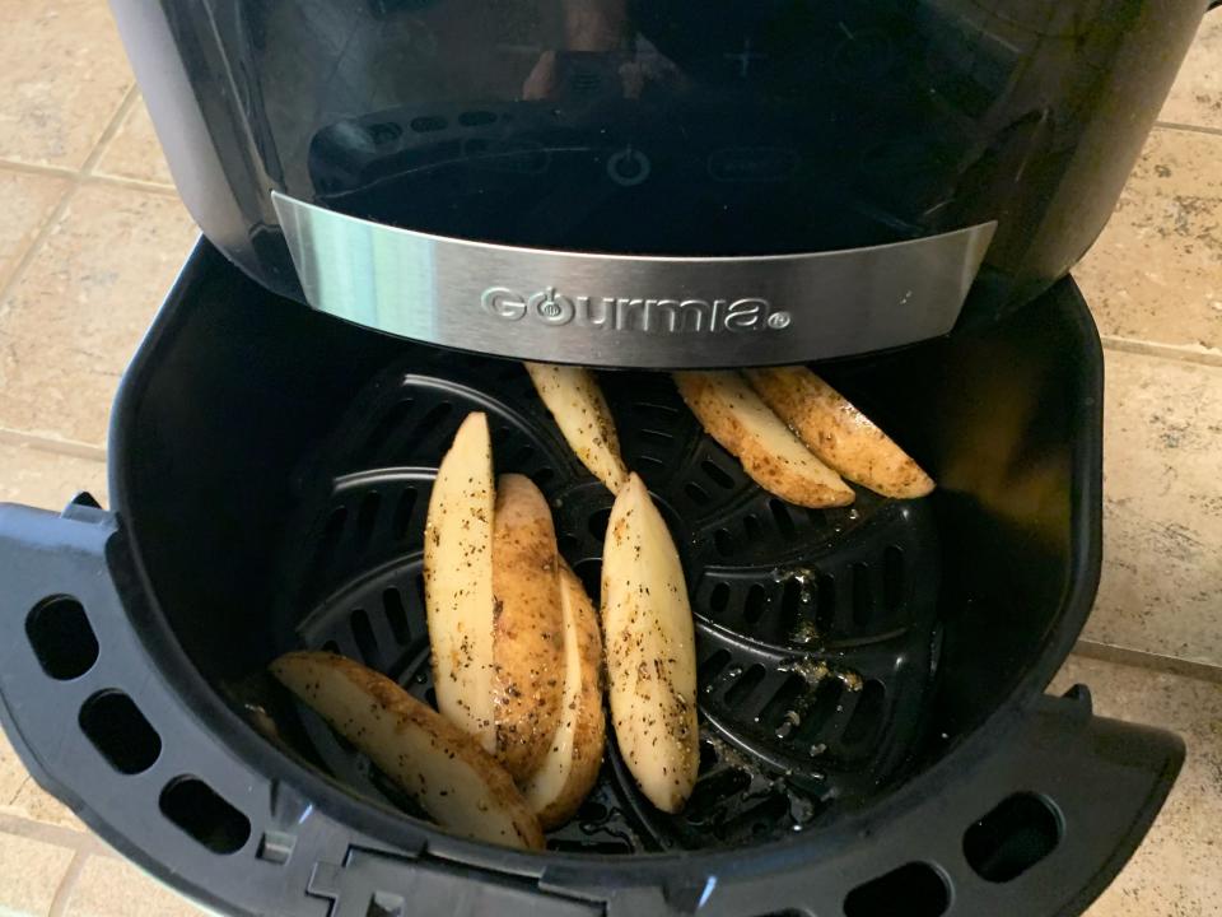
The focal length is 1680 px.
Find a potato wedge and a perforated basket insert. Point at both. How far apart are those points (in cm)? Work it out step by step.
Potato wedge: at (462, 581), depth ≈ 46.9 cm
Perforated basket insert: at (744, 566), depth ≈ 50.4 cm
Difference across the image ≈ 8.1 cm
Depth difference = 50.4 − 46.9 = 3.5 cm
Total distance = √(difference across the image² + depth difference²) = √(8.1² + 3.5²) = 8.8 cm
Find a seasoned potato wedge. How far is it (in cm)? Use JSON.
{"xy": [648, 650], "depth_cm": 45.9}
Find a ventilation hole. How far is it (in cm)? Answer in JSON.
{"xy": [1012, 837], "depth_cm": 37.2}
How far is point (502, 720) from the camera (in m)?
0.443
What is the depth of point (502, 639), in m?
0.453
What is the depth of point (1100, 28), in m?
0.360
